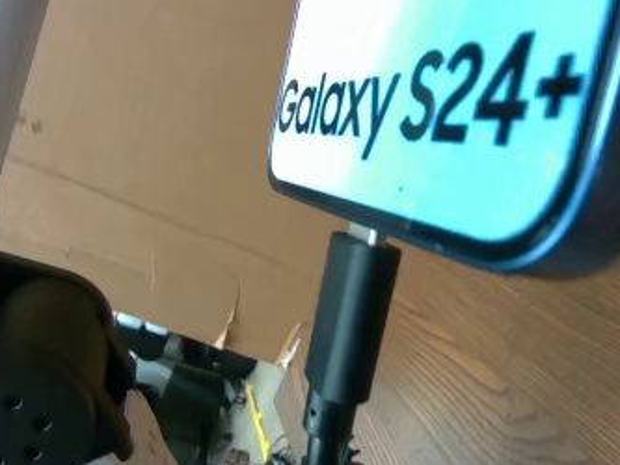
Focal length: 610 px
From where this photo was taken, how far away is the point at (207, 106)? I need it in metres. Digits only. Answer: 0.813
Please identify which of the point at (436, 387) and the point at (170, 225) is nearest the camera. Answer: point at (436, 387)
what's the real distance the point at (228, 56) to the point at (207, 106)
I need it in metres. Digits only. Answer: 0.070
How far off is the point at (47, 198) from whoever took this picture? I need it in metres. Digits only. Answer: 0.783
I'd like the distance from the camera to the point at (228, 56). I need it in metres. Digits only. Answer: 0.808
